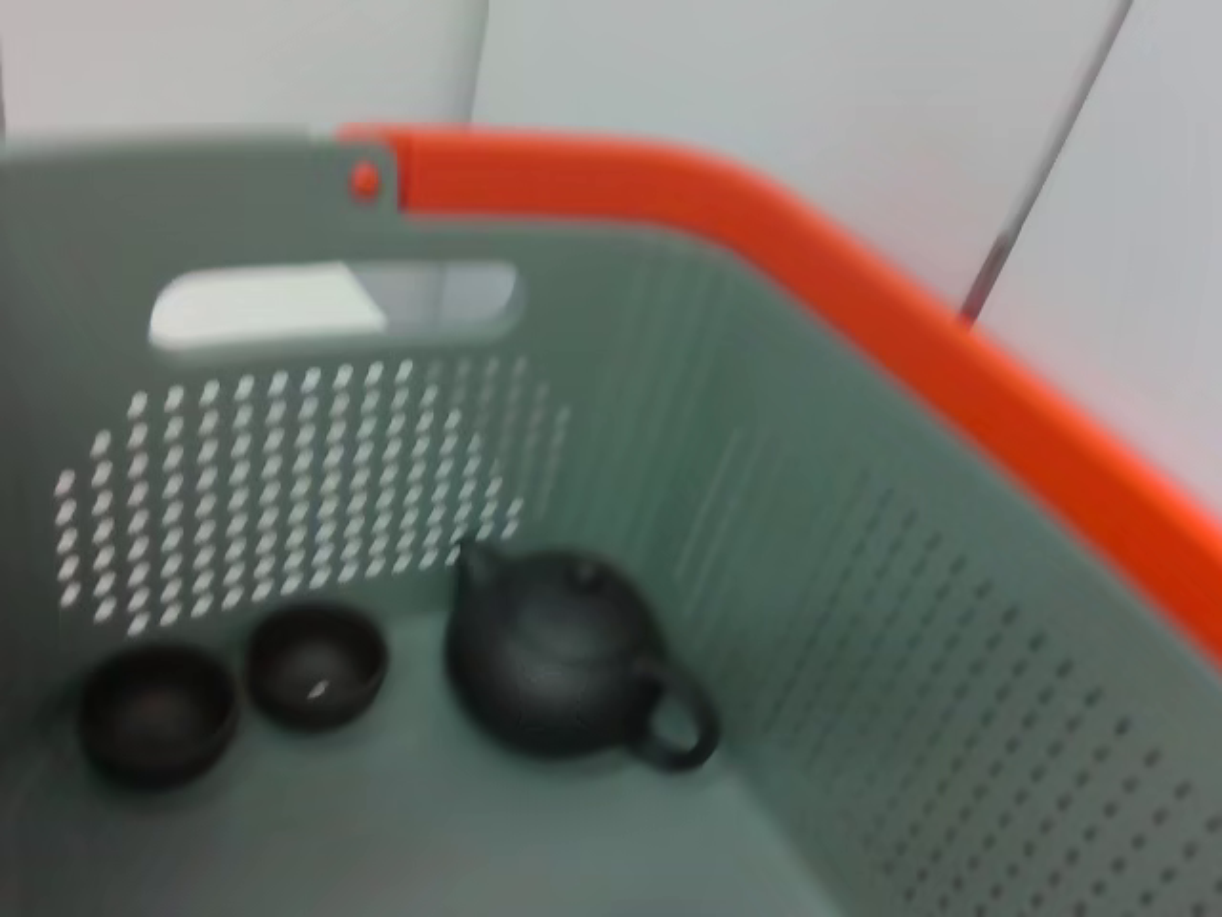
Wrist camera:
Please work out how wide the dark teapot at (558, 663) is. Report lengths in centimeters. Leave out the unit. 8.4
